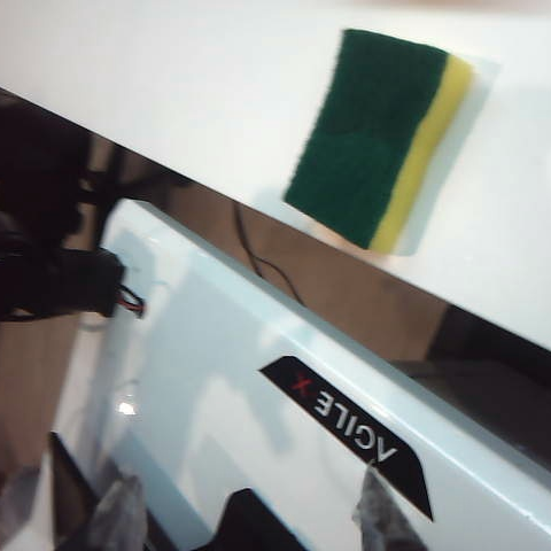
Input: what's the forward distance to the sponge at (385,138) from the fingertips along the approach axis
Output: 203 mm
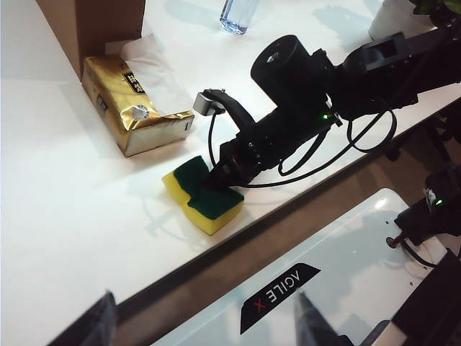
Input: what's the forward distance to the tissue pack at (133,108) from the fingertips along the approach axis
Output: 344 mm
